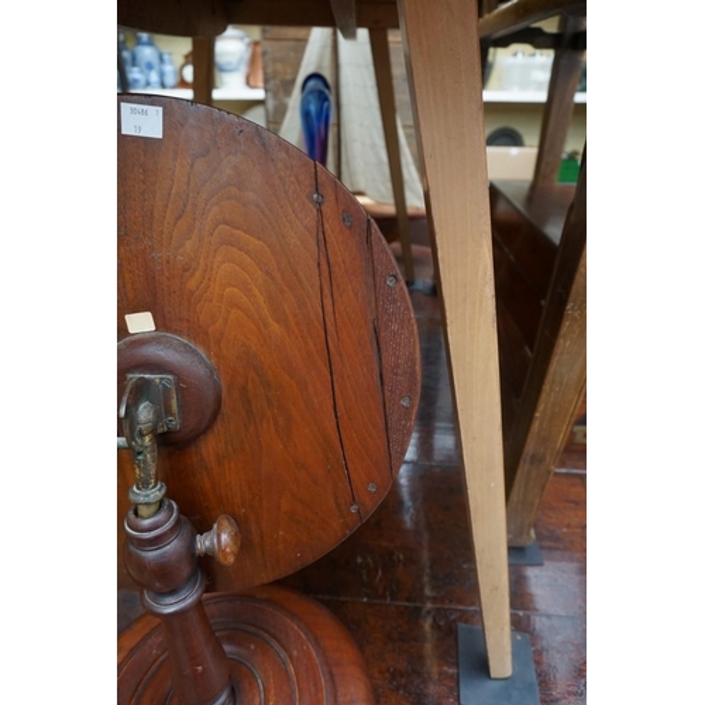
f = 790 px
Looking at the blue glass vase at (316, 116) and the wooden post at (552, 377), what sits nearer the lens is the wooden post.
Between the spot at (285, 399) and the spot at (508, 129), the one lying at greater depth is the spot at (508, 129).
The wooden post at (552, 377) and the blue glass vase at (316, 116) are 51 inches apart.
The depth of the spot at (203, 182) is 26 inches.
In camera coordinates, the spot at (251, 519) has a depth of 31 inches.
